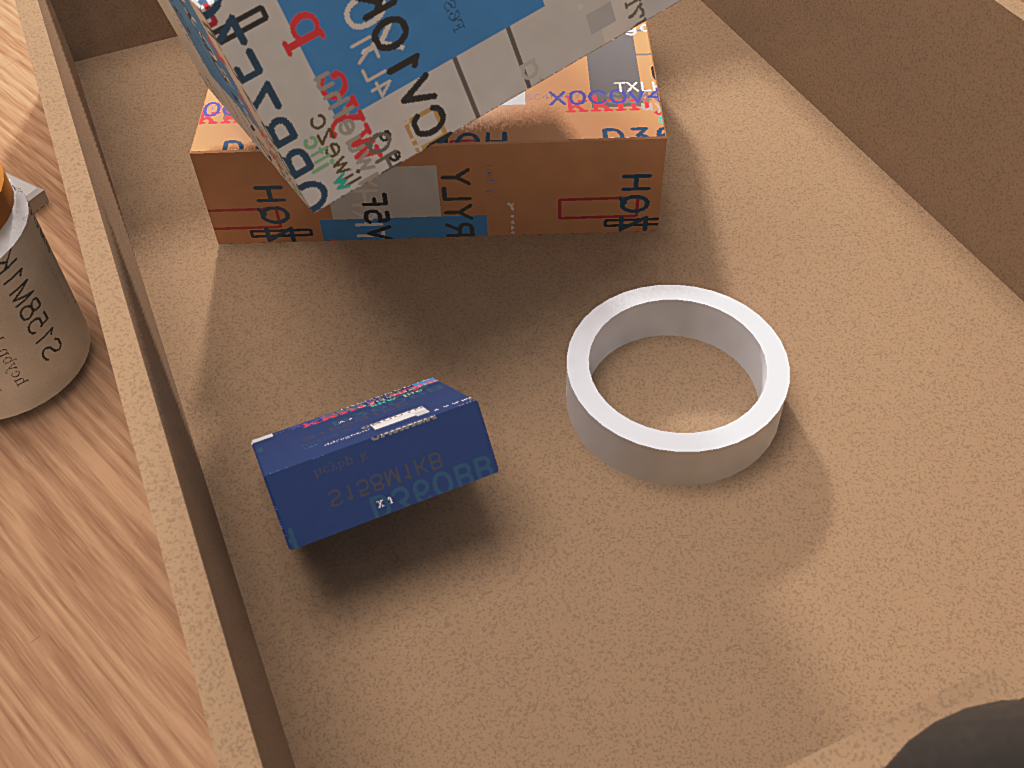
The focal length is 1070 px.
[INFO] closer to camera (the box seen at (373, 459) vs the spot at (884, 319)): the box seen at (373, 459)
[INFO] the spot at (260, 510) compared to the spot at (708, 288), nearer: the spot at (260, 510)
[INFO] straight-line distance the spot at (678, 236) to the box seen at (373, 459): 234 mm
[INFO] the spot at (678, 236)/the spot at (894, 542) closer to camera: the spot at (894, 542)
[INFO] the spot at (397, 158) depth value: 385 mm
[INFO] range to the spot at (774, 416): 438 mm
